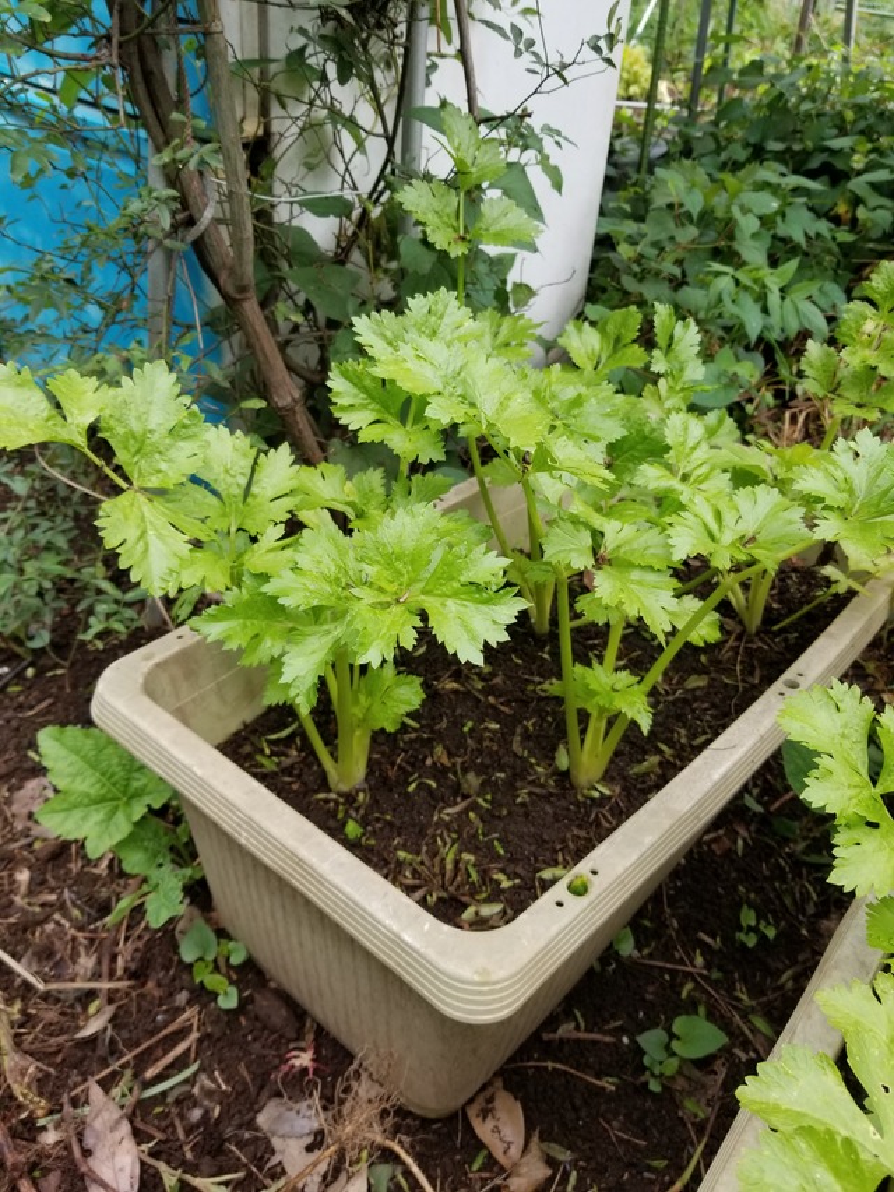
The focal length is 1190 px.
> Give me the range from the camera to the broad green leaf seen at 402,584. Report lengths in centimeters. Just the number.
61.5
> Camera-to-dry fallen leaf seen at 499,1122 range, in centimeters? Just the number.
78.1
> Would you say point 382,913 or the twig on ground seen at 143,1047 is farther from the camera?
twig on ground seen at 143,1047
